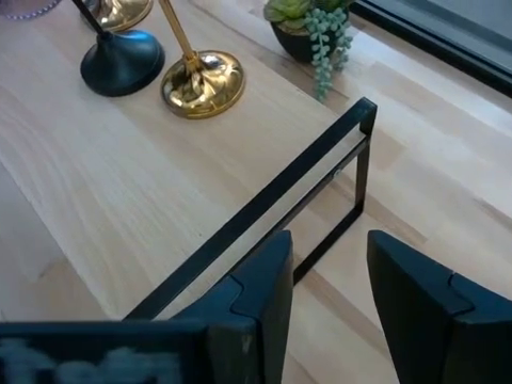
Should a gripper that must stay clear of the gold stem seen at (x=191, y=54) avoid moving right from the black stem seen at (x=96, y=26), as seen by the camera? yes
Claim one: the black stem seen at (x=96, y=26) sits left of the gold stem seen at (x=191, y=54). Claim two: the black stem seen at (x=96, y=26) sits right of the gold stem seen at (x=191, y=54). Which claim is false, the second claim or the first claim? the second claim
